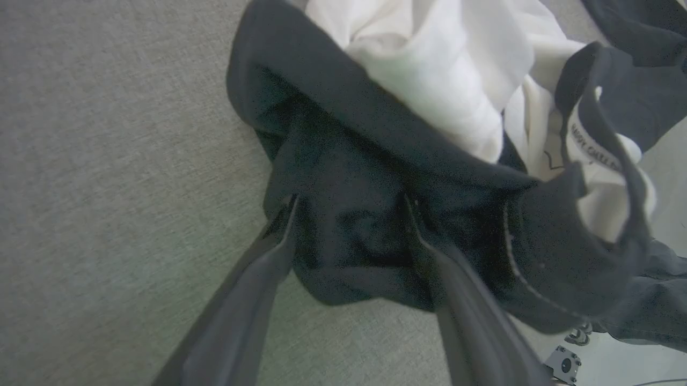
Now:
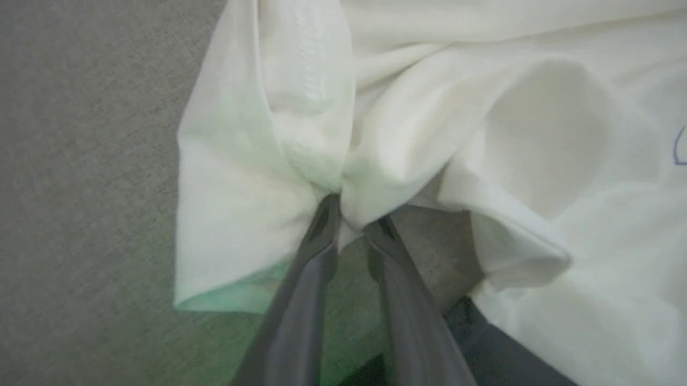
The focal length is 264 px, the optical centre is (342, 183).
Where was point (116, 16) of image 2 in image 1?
out of view
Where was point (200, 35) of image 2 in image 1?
out of view
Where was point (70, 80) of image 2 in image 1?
out of view
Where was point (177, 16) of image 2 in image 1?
out of view
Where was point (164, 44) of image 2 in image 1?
out of view
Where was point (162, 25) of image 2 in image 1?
out of view
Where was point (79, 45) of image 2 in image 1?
out of view
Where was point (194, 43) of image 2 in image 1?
out of view
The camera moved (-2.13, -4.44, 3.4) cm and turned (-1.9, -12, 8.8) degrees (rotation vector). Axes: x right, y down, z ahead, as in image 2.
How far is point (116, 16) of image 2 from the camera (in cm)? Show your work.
In image 1: out of view, so can't triangulate
Depth ≈ 10.8 cm
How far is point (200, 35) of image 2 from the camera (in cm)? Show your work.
In image 1: out of view, so can't triangulate
Depth ≈ 10.8 cm
